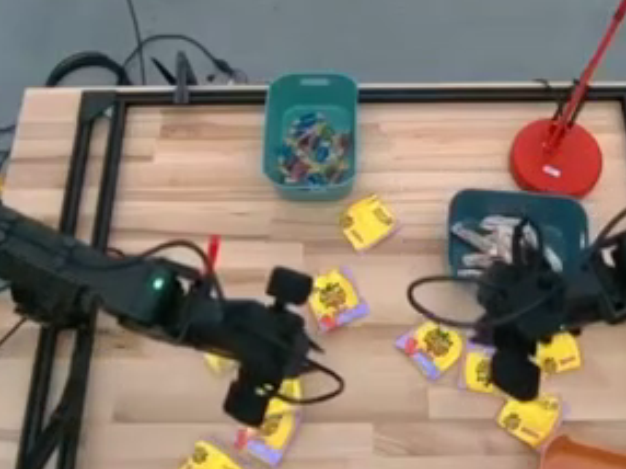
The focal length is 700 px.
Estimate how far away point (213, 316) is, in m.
0.688
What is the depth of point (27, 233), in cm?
67.8
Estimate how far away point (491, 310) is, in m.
0.739
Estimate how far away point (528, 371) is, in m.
0.754
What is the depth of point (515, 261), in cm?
83.1
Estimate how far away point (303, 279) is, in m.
0.825
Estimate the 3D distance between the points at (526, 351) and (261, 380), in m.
0.307
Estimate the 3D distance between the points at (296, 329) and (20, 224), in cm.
30.0
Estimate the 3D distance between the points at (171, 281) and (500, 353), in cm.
35.9
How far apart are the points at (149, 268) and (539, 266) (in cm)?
44.6
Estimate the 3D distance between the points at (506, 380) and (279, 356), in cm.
24.7
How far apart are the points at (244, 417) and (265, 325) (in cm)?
15.1
